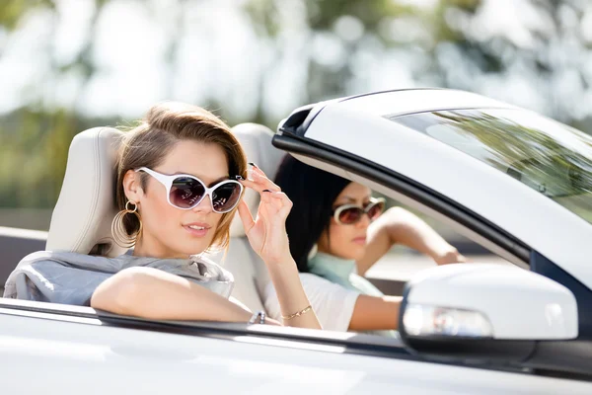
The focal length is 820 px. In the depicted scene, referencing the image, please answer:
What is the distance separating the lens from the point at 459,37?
19766 mm

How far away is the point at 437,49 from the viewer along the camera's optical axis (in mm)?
19766

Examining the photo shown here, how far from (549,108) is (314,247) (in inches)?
615

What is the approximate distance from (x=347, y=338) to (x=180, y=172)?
857 mm

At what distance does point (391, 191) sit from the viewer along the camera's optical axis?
5.59 ft

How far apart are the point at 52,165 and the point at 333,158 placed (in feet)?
53.3

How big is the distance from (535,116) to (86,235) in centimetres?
131

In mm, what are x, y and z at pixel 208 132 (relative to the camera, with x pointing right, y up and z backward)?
(-253, 187, -2385)

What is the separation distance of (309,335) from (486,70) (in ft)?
58.4

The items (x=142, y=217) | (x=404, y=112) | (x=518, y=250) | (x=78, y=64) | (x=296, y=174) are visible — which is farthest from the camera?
(x=78, y=64)

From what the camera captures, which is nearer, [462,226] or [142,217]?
[462,226]

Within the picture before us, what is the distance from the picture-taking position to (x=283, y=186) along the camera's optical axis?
2.98m

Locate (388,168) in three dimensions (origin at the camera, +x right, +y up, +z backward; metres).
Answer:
(0.18, 0.06, -1.65)

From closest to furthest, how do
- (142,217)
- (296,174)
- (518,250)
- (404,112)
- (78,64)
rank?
(518,250)
(404,112)
(142,217)
(296,174)
(78,64)

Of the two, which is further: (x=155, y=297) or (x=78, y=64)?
(x=78, y=64)

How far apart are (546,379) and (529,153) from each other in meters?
0.64

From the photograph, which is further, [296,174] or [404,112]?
[296,174]

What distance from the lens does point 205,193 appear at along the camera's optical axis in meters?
2.19

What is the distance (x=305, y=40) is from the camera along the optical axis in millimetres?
20219

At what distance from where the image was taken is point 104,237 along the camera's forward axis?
7.91ft

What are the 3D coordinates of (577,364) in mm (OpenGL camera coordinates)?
(490, -291, -1433)

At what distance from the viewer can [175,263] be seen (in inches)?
92.6

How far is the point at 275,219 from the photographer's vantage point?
97.3 inches
